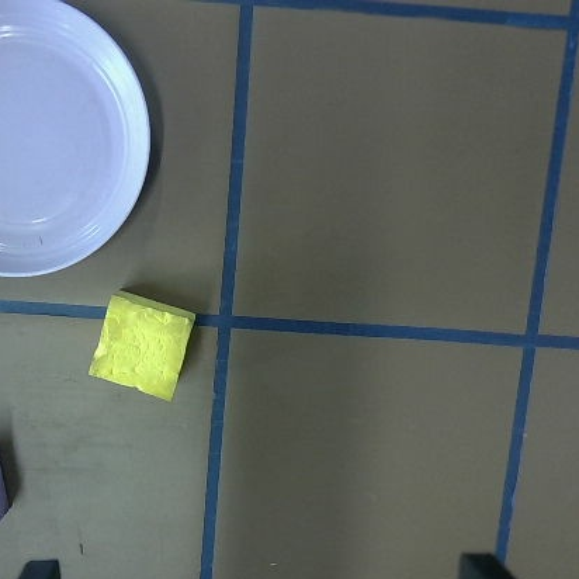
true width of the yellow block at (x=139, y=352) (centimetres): 5.9
